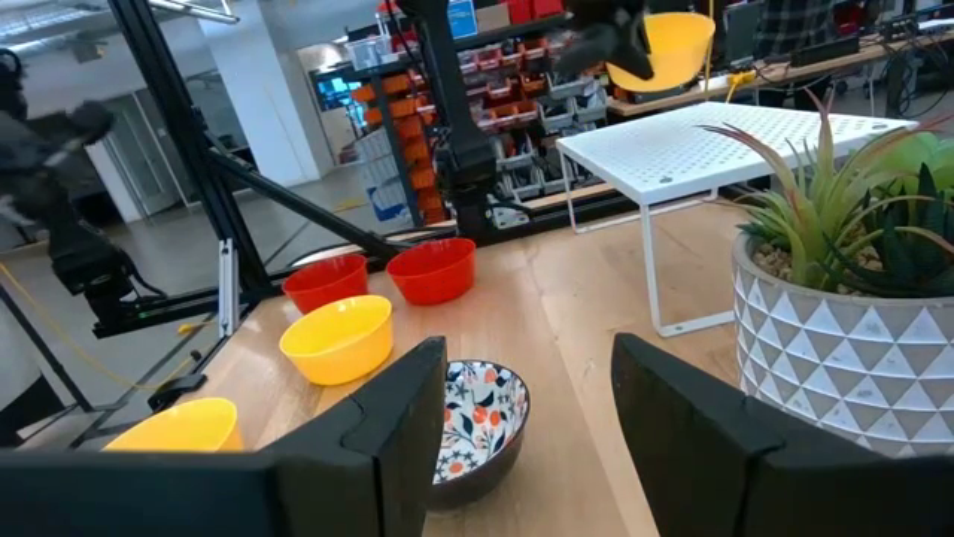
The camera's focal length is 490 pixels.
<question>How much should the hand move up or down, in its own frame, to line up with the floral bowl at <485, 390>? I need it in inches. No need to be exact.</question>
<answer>It's 6 inches down.</answer>
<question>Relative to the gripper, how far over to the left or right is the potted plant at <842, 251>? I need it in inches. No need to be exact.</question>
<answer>Approximately 6 inches to the right.</answer>
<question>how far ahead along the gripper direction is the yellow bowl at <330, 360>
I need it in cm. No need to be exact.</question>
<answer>Approx. 30 centimetres.</answer>
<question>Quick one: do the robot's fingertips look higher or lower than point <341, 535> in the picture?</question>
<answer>The robot's fingertips are higher in the picture.</answer>
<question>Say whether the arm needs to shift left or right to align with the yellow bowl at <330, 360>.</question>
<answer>That's left.</answer>
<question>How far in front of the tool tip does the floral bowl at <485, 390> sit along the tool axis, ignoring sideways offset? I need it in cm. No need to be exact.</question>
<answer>The floral bowl at <485, 390> is 20 centimetres ahead.</answer>
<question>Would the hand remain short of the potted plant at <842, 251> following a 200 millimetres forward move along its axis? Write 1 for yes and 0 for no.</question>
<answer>0</answer>
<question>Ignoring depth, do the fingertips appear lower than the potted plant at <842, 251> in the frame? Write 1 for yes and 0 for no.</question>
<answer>1.</answer>
